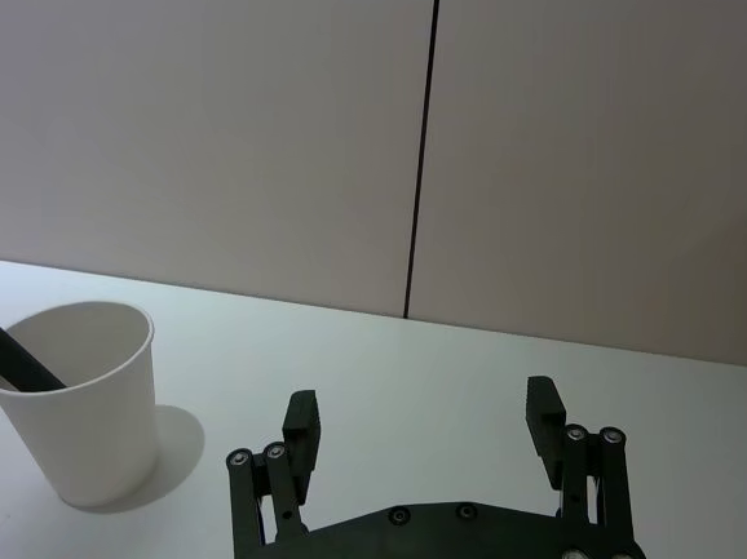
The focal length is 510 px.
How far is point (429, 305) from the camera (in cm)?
52.4
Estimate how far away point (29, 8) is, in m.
0.429
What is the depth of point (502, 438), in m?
0.417
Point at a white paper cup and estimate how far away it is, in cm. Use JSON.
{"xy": [91, 435], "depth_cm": 29.3}
